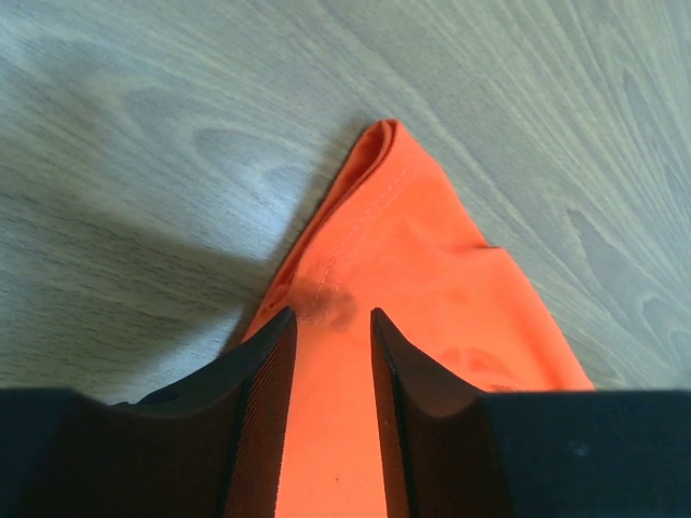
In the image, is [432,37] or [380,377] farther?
[432,37]

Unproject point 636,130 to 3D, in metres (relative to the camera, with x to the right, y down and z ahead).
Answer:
(0.204, -0.096, 0.297)

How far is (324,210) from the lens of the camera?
0.529 feet

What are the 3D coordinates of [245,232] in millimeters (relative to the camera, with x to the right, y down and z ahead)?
(-36, -11, 149)

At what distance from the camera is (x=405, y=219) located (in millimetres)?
176

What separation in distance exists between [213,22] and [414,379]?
0.388ft

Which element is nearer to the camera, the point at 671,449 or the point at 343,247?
the point at 671,449

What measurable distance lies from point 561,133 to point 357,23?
5.98 inches

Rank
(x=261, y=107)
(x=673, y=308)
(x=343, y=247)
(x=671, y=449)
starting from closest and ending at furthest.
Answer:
(x=671, y=449), (x=261, y=107), (x=343, y=247), (x=673, y=308)

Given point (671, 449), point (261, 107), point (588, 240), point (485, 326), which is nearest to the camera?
point (671, 449)

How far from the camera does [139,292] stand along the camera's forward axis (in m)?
0.13

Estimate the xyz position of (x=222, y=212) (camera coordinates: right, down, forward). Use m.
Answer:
(-0.043, -0.018, 0.143)

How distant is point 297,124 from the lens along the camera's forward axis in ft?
0.49

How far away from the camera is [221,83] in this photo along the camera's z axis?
0.434ft

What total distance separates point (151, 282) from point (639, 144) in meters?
0.34

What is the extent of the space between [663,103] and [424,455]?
37.2 centimetres

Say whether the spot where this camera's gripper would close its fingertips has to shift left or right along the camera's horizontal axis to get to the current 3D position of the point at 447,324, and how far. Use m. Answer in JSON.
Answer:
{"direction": "right", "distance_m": 0.055}

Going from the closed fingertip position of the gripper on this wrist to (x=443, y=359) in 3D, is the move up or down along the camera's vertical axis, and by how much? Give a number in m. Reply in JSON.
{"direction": "down", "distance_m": 0.033}

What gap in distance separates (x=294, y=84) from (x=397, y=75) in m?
0.05

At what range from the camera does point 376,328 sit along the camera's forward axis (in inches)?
5.17

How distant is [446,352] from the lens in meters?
0.22

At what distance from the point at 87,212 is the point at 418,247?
124mm

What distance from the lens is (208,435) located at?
0.06m

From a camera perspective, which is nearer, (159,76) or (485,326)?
(159,76)

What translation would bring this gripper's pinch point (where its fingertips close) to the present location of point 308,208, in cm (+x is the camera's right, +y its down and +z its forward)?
(-1.0, -3.8, 1.2)

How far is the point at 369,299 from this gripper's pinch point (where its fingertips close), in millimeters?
33

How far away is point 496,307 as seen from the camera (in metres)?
0.23
